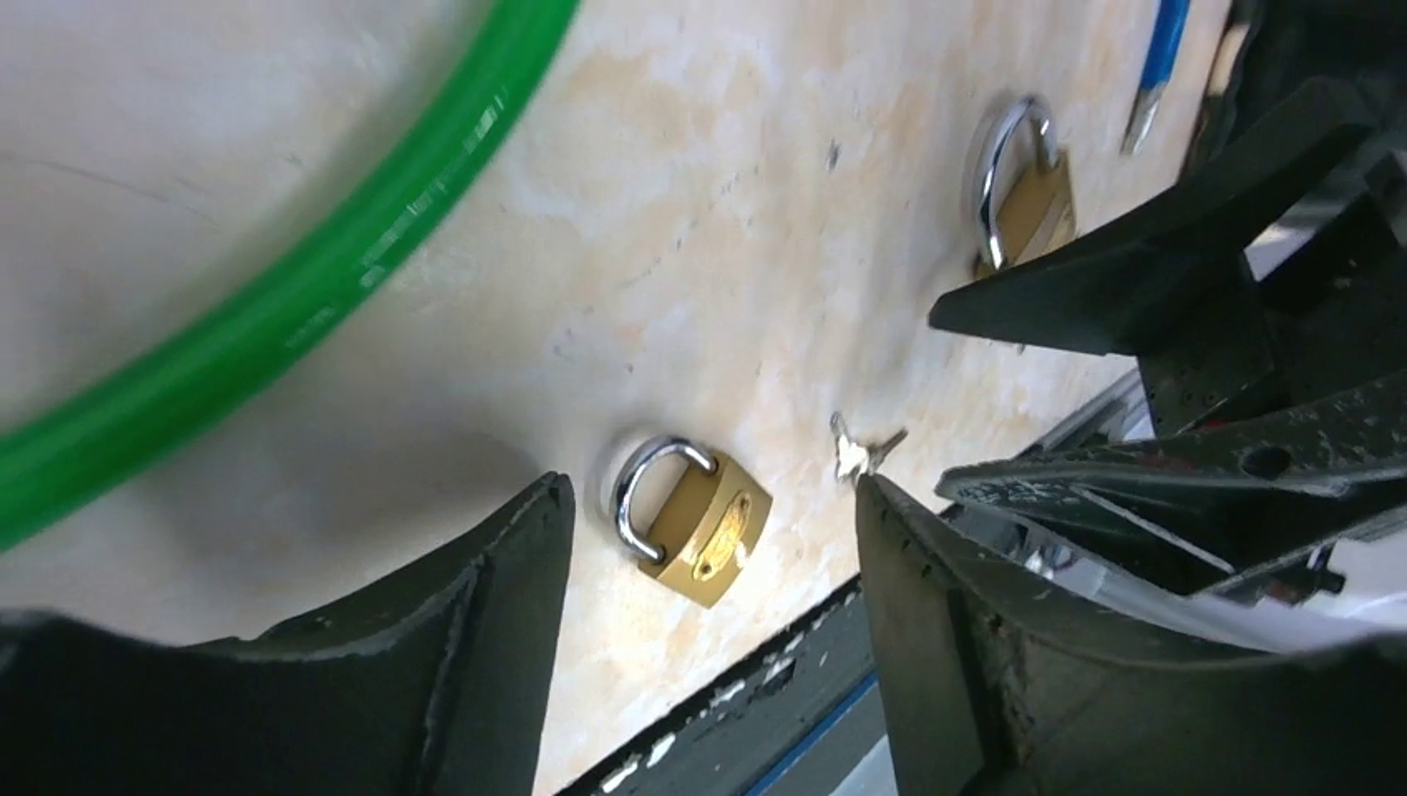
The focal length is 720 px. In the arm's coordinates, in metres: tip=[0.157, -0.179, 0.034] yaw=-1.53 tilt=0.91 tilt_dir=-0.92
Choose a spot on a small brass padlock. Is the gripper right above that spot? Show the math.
Small brass padlock: pixel (696, 548)
Spot straight below the gripper: (621, 445)
Offset right in the picture ≈ 0.015 m
Offset up in the picture ≈ -0.032 m
Picture right, in the arm's axes = (cos(yaw), sin(yaw)) = (cos(-1.53), sin(-1.53)) = (0.041, -0.999)
Picture up, in the arm's axes = (-sin(yaw), cos(yaw)) = (0.999, 0.041)
Move = offset right * picture right + offset up * picture up = 0.015 * (0.041, -0.999) + (-0.032) * (0.999, 0.041) = (-0.031, -0.016) m
New position = tip + move = (0.157, -0.179) + (-0.031, -0.016) = (0.126, -0.195) m
Distance to move = sqrt((-0.031)^2 + (-0.016)^2) = 0.035 m
Lined up (within 0.02 m)? 0.035 >= 0.02, so no
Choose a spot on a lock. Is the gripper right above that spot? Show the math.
Lock: pixel (1022, 231)
Spot straight below the gripper: (621, 445)
Offset right in the picture ≈ 0.194 m
Offset up in the picture ≈ 0.028 m
Picture right, in the arm's axes = (cos(yaw), sin(yaw)) = (cos(-1.53), sin(-1.53)) = (0.041, -0.999)
Picture up, in the arm's axes = (-sin(yaw), cos(yaw)) = (0.999, 0.041)
Move = offset right * picture right + offset up * picture up = 0.194 * (0.041, -0.999) + 0.028 * (0.999, 0.041) = (0.036, -0.193) m
New position = tip + move = (0.157, -0.179) + (0.036, -0.193) = (0.193, -0.372) m
Distance to move = sqrt(0.036^2 + (-0.193)^2) = 0.196 m
Lined up (within 0.02 m)? 0.196 >= 0.02, so no
